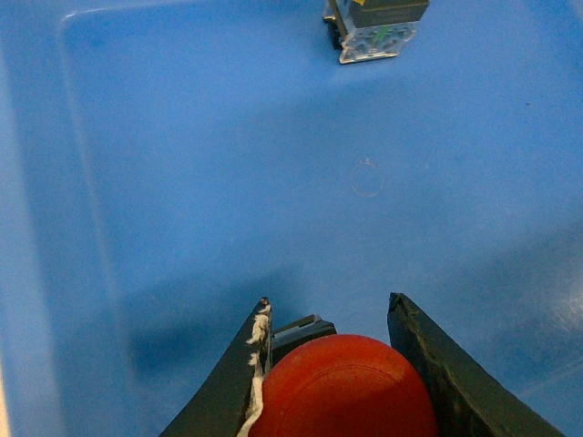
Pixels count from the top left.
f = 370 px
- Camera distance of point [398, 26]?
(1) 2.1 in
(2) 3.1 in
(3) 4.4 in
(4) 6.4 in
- 4
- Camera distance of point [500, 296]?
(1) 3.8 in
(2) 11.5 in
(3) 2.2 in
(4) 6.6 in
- 4
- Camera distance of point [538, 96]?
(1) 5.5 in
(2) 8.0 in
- 2
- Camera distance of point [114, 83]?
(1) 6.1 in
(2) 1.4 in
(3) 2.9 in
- 1
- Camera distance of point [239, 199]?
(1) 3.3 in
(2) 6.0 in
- 2
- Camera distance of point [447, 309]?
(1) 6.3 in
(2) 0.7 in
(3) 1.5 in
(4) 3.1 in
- 1
